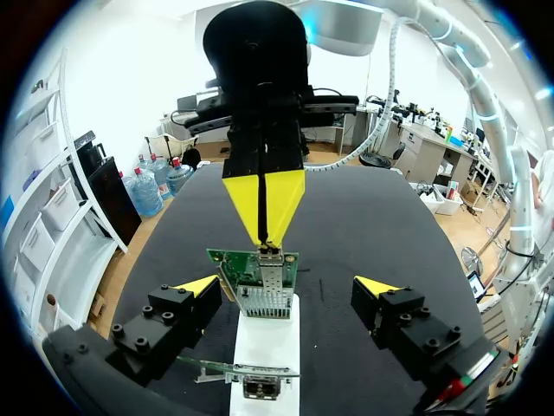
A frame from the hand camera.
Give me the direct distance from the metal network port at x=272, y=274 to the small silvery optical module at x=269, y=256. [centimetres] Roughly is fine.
Approx. 2 cm
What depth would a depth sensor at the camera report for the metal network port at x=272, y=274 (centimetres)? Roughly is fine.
Approx. 13 cm
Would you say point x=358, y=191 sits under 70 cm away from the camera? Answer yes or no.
Yes
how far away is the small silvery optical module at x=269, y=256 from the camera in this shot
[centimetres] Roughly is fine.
Approx. 12 cm
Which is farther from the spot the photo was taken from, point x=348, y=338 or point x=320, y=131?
Point x=320, y=131
